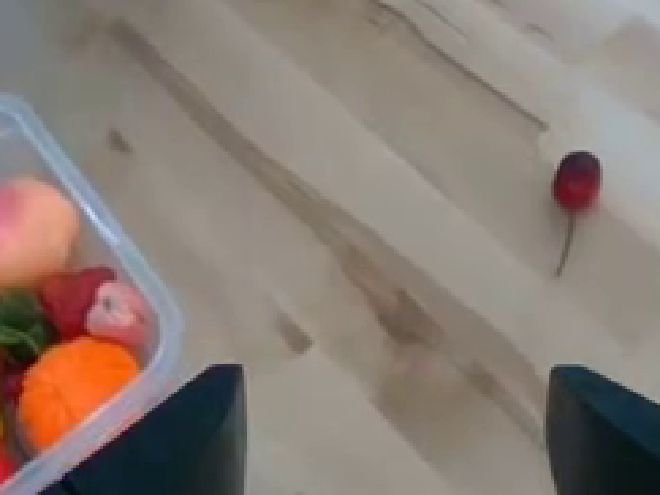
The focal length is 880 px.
I need to know: is the surface at (82, 431) nearer the camera than the surface at (454, 199) is? (Y/N) Y
Where along the depth axis is the surface at (479, 199), counting from the camera? It's roughly 0.394 m from the lens.
whats closer to the camera the surface at (422, 12) or the surface at (150, 466) The surface at (150, 466) is the nearer one.
How far does the surface at (234, 183) lie from the point of view of this shot? The depth is 0.425 m.
Quick check: how far is the surface at (330, 156) from the surface at (479, 199)? approx 0.075 m
